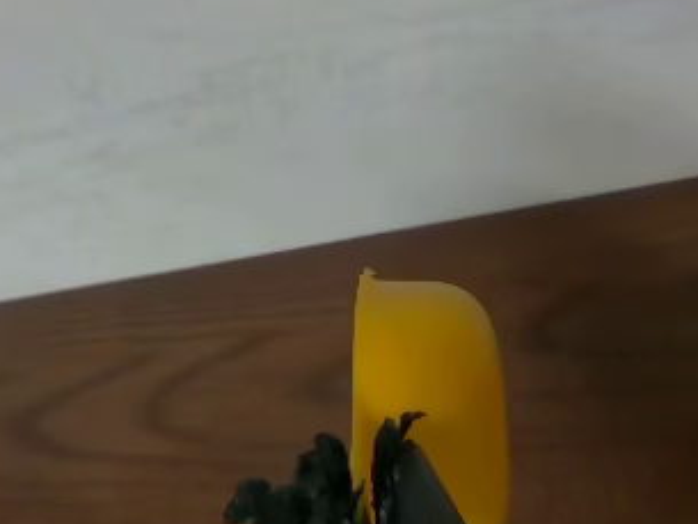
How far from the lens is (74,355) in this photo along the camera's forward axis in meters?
0.506

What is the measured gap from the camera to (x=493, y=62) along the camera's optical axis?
0.394 m

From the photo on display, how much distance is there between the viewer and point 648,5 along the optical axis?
1.215 feet

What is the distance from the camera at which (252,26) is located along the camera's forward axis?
0.374m

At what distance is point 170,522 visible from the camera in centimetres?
41.5

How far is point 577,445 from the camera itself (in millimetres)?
381

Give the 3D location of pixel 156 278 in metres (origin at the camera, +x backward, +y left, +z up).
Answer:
(-0.528, 0.137, -0.011)

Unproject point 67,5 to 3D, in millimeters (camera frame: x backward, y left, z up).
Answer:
(-362, 140, 127)

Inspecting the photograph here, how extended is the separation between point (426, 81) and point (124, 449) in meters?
0.281

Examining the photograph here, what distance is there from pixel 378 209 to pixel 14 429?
10.87 inches

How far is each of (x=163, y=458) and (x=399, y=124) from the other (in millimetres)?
239

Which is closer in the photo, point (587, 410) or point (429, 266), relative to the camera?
point (587, 410)

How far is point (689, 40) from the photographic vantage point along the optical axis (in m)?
0.386

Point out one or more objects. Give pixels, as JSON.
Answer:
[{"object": "yellow scoop", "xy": [433, 385]}]

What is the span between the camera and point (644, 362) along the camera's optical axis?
398 millimetres

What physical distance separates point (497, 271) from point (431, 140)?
0.299ft

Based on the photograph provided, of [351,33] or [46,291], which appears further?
[46,291]
